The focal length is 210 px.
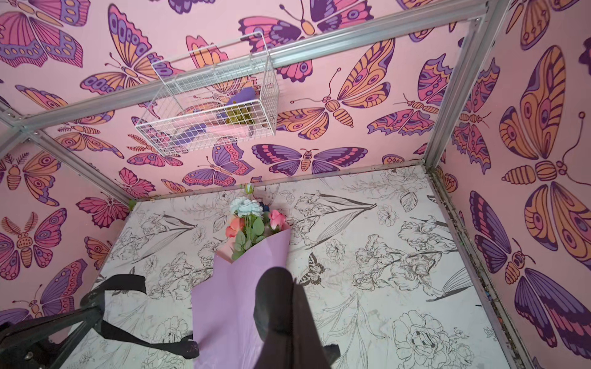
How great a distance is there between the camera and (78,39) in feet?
1.511

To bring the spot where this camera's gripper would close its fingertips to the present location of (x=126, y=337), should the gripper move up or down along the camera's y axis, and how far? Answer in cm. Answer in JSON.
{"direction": "down", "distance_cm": 16.4}

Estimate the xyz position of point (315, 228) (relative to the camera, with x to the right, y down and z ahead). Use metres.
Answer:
(0.076, 0.139, 0.626)

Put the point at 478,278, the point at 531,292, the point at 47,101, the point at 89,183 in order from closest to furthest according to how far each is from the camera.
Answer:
the point at 531,292 < the point at 478,278 < the point at 47,101 < the point at 89,183

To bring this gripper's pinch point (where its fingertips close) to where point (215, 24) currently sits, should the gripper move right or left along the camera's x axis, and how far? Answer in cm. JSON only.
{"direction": "left", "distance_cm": 15.6}

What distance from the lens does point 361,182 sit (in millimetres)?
683

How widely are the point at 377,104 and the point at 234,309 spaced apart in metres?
0.644

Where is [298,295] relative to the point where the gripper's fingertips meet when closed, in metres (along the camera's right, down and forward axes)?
(0.005, -0.006, -0.010)

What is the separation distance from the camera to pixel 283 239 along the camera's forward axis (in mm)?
596

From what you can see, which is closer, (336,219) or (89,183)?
(336,219)

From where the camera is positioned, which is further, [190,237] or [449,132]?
[190,237]

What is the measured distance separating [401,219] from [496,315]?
258 mm

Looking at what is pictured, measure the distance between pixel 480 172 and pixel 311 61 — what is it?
1.530ft

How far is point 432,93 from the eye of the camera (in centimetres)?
53.4

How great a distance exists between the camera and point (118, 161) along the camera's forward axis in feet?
2.482

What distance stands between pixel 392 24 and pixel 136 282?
0.618 metres

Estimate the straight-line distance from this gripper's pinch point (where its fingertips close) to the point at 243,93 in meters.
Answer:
0.460

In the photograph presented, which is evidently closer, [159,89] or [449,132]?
[159,89]

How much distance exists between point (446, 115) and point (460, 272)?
0.371 metres

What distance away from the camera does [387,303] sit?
1.572 feet

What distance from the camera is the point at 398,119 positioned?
1.951 feet

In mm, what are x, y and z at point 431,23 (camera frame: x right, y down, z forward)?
(277, -286, 405)

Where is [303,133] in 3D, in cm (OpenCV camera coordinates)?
(4.0, -13.4, 64.2)

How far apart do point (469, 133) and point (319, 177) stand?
425 millimetres

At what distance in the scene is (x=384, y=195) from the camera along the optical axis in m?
0.636

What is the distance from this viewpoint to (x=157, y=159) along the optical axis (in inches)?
29.32

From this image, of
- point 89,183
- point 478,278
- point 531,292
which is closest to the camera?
point 531,292
